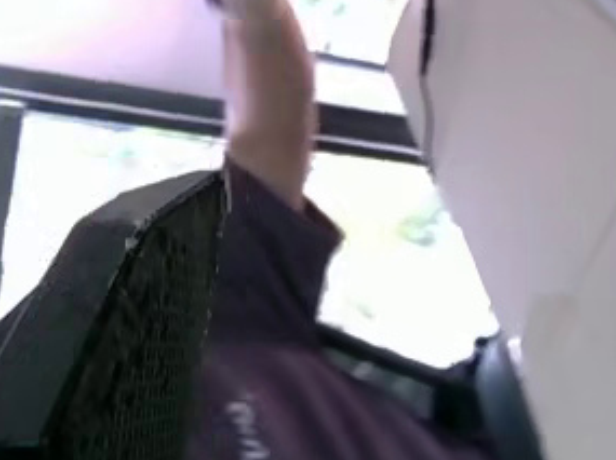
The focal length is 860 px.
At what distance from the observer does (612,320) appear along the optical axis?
0.420 m

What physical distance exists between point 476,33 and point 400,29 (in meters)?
0.182

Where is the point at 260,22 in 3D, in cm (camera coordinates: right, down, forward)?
(-3.9, -17.2, 69.7)

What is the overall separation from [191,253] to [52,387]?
3.0 centimetres

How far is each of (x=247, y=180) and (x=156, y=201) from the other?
676 millimetres

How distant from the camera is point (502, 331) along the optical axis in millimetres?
558

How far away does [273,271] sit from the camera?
0.790m

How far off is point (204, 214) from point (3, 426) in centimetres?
4.0

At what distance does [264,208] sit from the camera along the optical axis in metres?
0.767

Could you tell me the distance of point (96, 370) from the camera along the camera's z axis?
69 mm

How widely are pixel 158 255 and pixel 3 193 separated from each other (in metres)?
0.982

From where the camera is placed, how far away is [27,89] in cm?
103.9

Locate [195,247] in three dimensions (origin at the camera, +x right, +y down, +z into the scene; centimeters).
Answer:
(-1.2, 0.2, 9.5)

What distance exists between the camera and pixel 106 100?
106.4cm

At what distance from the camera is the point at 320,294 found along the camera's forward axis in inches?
31.98

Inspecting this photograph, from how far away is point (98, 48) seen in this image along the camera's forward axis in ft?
3.364

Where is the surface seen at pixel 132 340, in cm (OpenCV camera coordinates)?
(-1.5, 0.9, 7.6)
